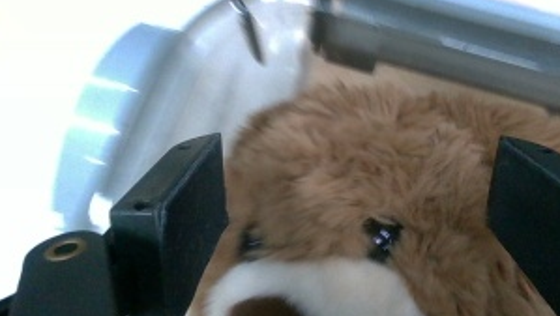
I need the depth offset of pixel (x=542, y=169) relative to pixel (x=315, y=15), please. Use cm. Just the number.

-3.4

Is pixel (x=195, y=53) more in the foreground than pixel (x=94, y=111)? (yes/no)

yes

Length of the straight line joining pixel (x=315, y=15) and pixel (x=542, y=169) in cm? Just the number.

6.7

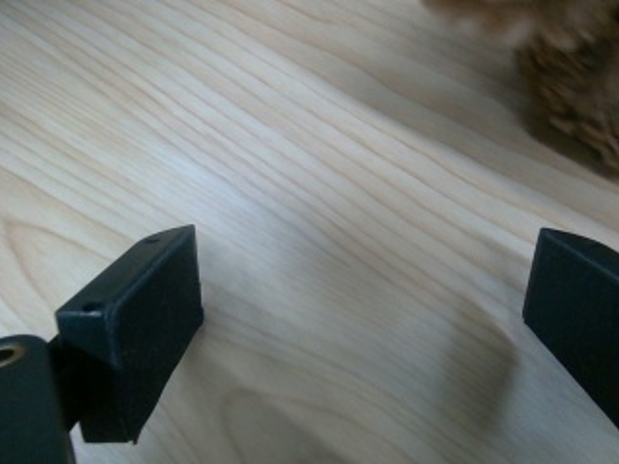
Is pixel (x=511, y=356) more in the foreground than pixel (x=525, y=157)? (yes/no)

yes

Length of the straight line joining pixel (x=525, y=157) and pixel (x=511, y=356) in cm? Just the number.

6.8

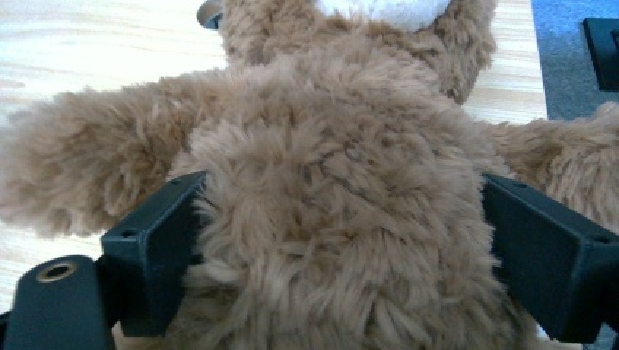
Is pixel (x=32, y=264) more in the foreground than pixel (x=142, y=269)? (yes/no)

no

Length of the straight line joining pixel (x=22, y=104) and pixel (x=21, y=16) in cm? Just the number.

11.4

